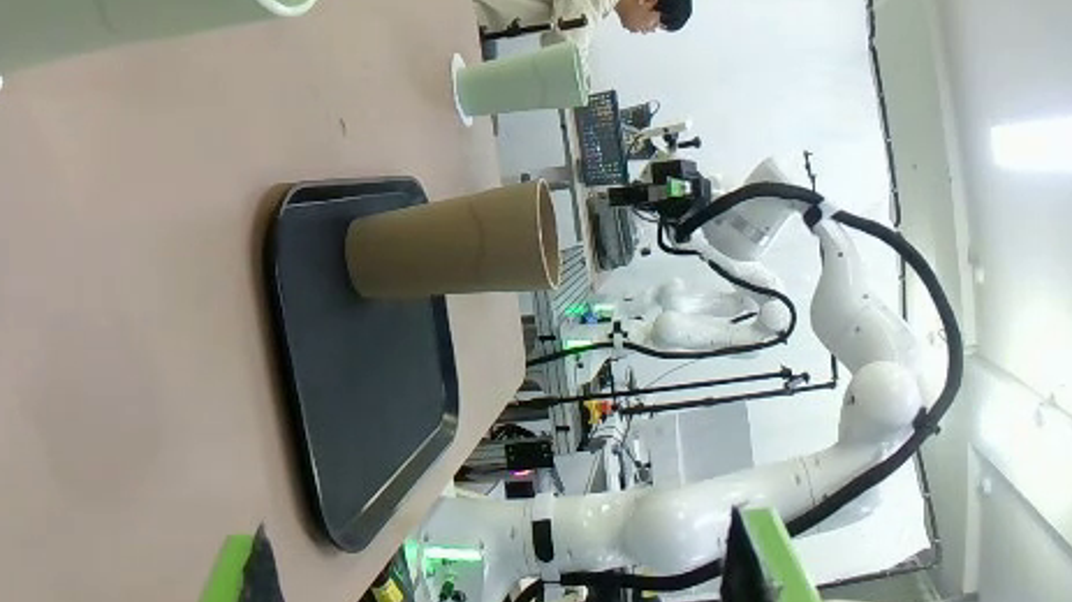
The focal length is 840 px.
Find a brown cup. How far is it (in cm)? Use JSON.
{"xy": [489, 239], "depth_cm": 60.3}
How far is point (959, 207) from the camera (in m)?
3.835
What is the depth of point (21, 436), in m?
0.294
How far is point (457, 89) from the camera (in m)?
1.081
